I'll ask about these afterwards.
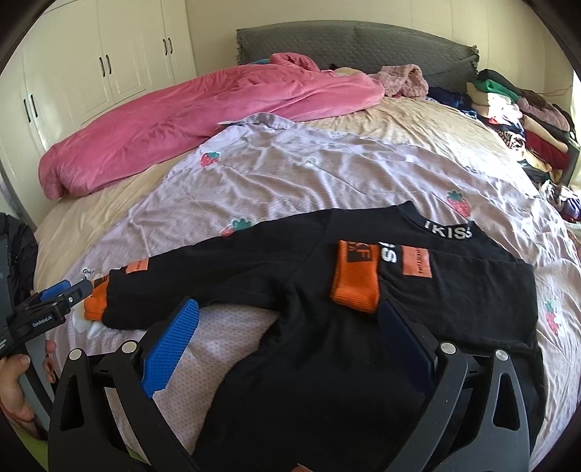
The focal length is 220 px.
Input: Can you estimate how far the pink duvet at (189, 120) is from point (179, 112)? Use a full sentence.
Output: Going straight from point (179, 112) to the pink duvet at (189, 120) covers 10.2 cm.
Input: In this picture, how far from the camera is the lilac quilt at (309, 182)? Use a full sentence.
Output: The lilac quilt at (309, 182) appears at a camera distance of 38.1 cm.
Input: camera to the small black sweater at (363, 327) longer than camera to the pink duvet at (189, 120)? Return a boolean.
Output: False
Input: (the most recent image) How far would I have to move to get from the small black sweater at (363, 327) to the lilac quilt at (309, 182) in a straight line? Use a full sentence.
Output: Going straight from the small black sweater at (363, 327) to the lilac quilt at (309, 182) covers 26.1 cm.
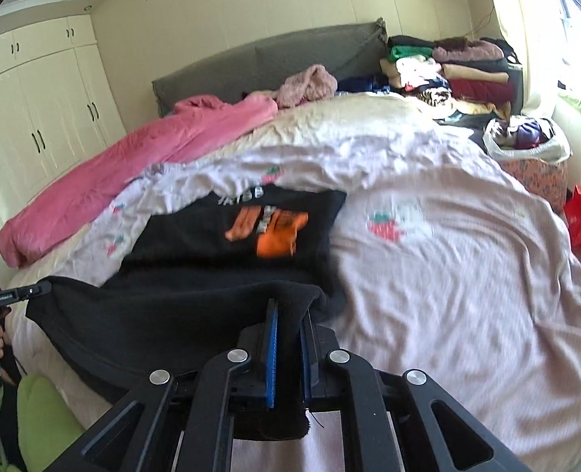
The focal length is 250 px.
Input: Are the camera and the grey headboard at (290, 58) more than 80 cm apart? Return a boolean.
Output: True
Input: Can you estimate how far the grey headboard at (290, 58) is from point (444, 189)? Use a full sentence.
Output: The estimated distance from the grey headboard at (290, 58) to point (444, 189) is 190.0 cm.
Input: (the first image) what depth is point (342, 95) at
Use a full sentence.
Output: Seen from the camera, point (342, 95) lies at a depth of 73.2 cm.
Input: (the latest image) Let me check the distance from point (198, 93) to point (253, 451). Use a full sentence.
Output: A straight line from point (198, 93) to point (253, 451) would be 242.8 cm long.
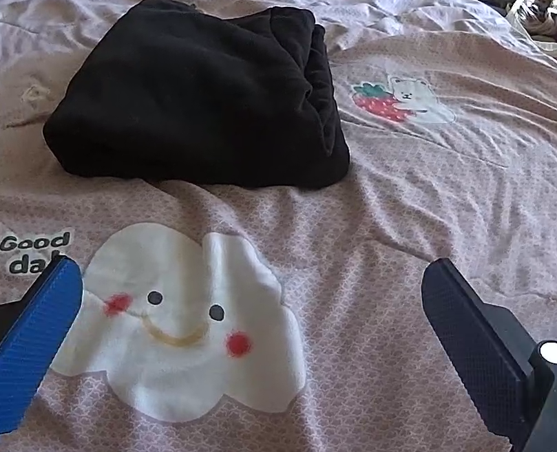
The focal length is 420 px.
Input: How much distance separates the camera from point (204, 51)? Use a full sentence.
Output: Point (204, 51) appears at a camera distance of 28.2 cm.
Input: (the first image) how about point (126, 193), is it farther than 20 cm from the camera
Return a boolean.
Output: True
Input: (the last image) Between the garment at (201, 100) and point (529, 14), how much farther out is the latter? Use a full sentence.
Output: The camera's distance to point (529, 14) is greater than its distance to the garment at (201, 100) by 91.0 cm.
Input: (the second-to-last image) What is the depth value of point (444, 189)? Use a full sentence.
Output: As far as I can tell, point (444, 189) is 35.7 cm from the camera.
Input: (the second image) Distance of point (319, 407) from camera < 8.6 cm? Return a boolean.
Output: True
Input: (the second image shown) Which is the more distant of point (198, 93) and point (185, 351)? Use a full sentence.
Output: Of point (198, 93) and point (185, 351), the one sitting further away is point (198, 93).
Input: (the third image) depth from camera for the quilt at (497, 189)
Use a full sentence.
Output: The camera sees the quilt at (497, 189) at a depth of 27.6 cm.
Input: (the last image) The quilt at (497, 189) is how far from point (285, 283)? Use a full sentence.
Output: Going straight from point (285, 283) to the quilt at (497, 189) covers 17.3 cm.
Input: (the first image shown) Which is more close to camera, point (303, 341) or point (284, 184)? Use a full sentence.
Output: Comparing point (303, 341) and point (284, 184), the smaller distance from the camera belongs to point (303, 341).
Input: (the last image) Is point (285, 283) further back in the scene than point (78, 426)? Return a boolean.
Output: True
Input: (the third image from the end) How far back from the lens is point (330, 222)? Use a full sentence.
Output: Point (330, 222) appears at a camera distance of 30.4 cm.
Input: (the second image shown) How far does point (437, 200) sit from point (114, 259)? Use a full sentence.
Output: The estimated distance from point (437, 200) to point (114, 259) is 61.9 cm.
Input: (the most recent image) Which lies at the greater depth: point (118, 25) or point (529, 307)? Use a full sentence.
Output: As for point (118, 25) and point (529, 307), the farther away is point (118, 25).
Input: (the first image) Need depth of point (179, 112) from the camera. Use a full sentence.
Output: From where the picture was taken, point (179, 112) is about 65.4 cm away.
